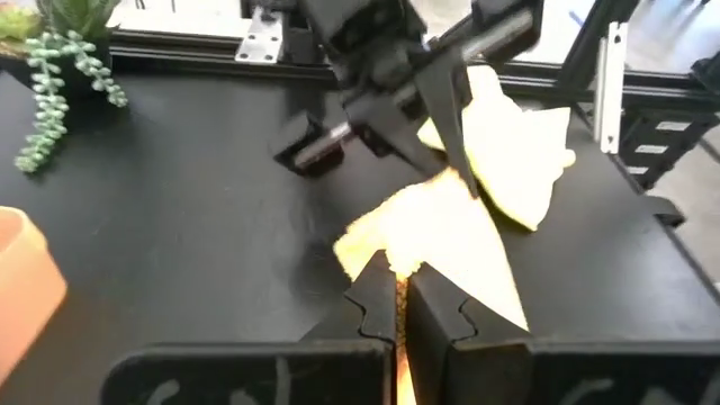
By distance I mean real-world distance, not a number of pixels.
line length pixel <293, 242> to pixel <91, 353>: 14.9cm.
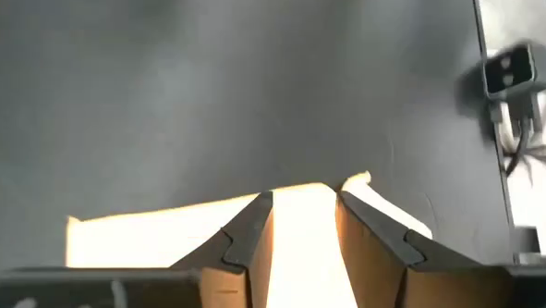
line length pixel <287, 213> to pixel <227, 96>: 10.2cm.
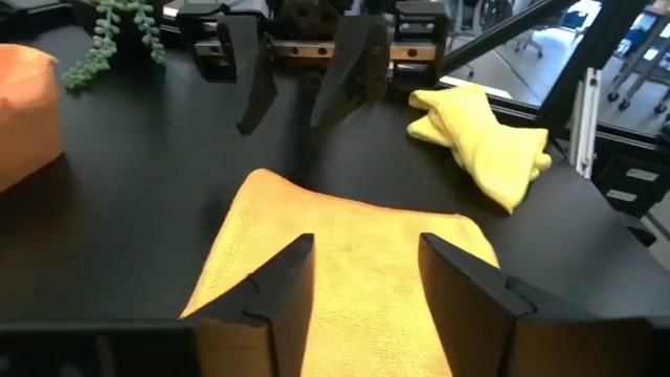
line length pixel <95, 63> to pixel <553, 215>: 50.9cm.
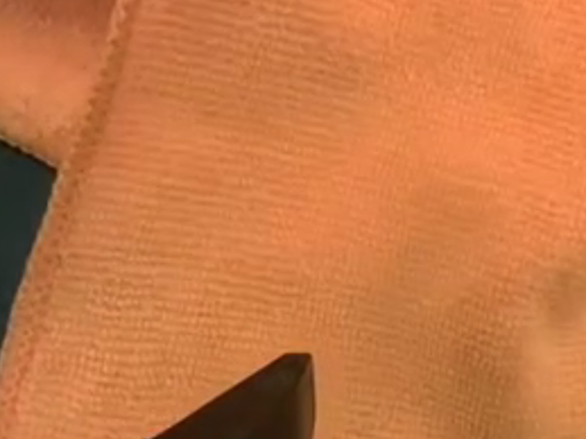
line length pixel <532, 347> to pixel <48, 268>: 9.2cm.
